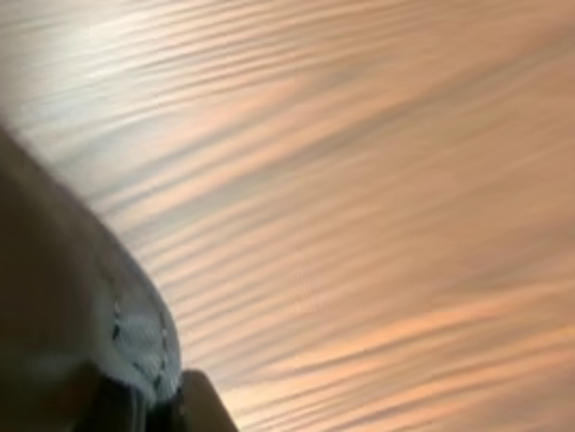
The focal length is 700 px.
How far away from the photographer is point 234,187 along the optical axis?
0.983ft

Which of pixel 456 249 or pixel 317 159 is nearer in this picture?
pixel 317 159

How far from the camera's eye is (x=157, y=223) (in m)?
0.289

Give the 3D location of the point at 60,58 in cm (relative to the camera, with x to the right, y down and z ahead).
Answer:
(-9.1, -6.3, 26.5)

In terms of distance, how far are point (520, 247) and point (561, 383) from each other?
0.239 feet

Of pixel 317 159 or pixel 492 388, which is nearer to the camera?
pixel 317 159

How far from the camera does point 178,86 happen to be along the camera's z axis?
284 mm

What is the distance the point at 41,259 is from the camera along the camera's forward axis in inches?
10.69

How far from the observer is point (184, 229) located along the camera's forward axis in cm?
29.4

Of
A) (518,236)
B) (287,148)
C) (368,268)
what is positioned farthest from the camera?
(518,236)

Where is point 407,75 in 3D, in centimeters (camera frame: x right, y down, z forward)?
(5.2, -6.3, 32.2)

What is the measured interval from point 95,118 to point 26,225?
5.1 cm

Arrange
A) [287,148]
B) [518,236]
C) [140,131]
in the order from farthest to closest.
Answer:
[518,236]
[287,148]
[140,131]

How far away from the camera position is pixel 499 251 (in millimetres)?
353

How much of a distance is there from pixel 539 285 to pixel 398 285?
0.075m

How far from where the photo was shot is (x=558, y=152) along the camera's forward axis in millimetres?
357

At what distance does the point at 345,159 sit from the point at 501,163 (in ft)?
0.260

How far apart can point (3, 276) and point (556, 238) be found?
0.259 m

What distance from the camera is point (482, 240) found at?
349mm

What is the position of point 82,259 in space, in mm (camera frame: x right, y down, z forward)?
(-84, 18, 279)

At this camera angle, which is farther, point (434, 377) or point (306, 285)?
point (434, 377)

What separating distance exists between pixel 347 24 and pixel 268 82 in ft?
0.146

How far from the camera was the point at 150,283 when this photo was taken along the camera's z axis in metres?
0.294
